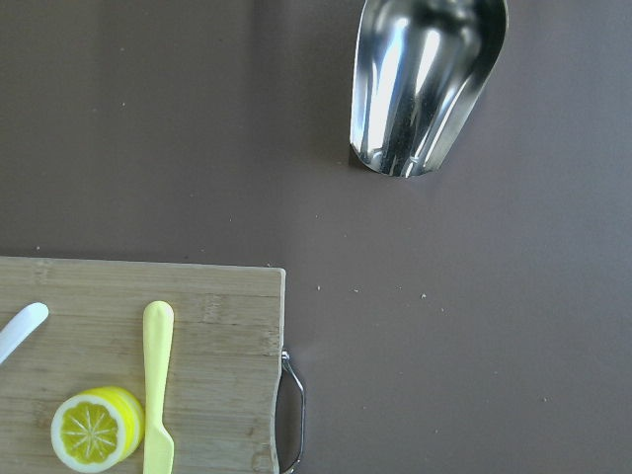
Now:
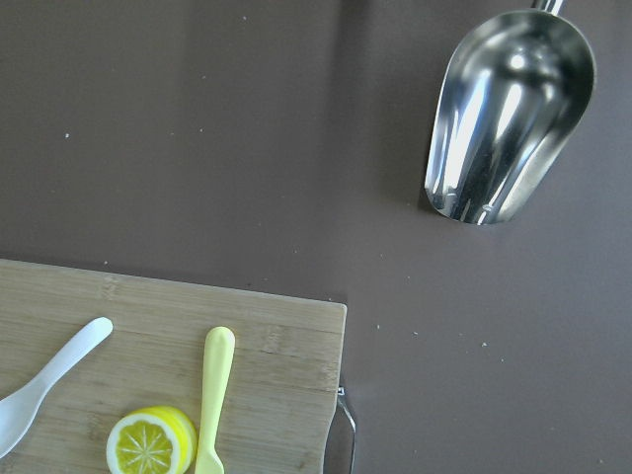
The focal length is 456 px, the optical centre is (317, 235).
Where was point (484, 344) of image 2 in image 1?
[423, 295]
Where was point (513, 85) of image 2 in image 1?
[430, 32]
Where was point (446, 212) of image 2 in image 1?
[376, 168]
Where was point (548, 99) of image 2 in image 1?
[466, 43]
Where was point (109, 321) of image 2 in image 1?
[44, 306]
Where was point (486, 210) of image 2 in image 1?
[412, 162]
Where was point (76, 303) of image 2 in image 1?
[9, 291]
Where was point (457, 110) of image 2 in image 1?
[375, 63]
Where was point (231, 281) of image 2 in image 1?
[167, 256]
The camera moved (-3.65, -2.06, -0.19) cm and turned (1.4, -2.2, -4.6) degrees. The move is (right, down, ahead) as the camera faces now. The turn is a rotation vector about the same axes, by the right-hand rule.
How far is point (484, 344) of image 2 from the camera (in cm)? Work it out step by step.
Same point in image 1: (423, 295)
Lens distortion: small
Without the rotation = (423, 295) rotated by (-1.4, 2.2, 4.6) degrees = (436, 316)
Shift in x = 436 − 484 = -48 px
Pixels from centre = 436 − 317 = 119 px
Depth = (focal length × move right − pixels from centre × move ahead) / shift = (456 × (-3.65) − 119 × (-0.19)) / (-48) = (-1664.4 − (-22.61)) / (-48) = -1641.79 / (-48) = 34.2 cm
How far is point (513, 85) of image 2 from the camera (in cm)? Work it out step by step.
Same point in image 1: (430, 32)
Lens distortion: small
Without the rotation = (430, 32) rotated by (-1.4, 2.2, 4.6) degrees = (463, 53)
Shift in x = 463 − 513 = -50 px
Pixels from centre = 463 − 317 = 146 px
Depth = (focal length × move right − pixels from centre × move ahead) / shift = (456 × (-3.65) − 146 × (-0.19)) / (-50) = (-1664.4 − (-27.74)) / (-50) = -1636.66 / (-50) = 32.7 cm
